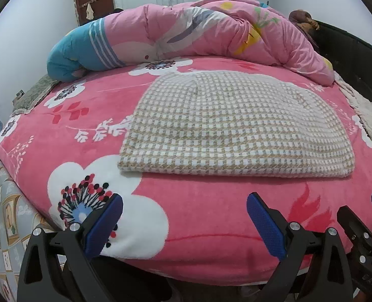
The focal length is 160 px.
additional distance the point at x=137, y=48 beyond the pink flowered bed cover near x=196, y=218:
33.6 centimeters
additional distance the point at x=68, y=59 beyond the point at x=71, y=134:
17.4 centimeters
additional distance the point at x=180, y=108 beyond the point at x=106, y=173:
3.9 centimeters
